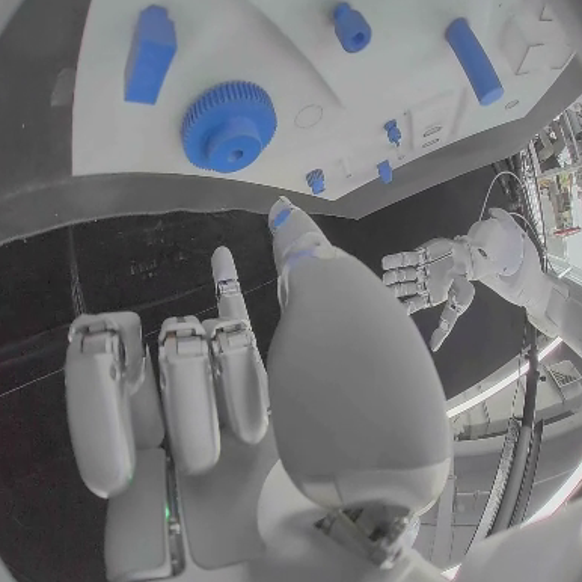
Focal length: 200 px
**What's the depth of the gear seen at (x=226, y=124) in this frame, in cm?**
9.4

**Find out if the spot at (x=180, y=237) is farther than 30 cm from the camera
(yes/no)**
yes

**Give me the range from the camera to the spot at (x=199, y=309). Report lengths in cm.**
63.0

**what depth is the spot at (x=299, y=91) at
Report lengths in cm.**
10.5

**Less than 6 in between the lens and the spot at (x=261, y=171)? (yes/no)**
no

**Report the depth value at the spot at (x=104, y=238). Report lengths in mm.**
443

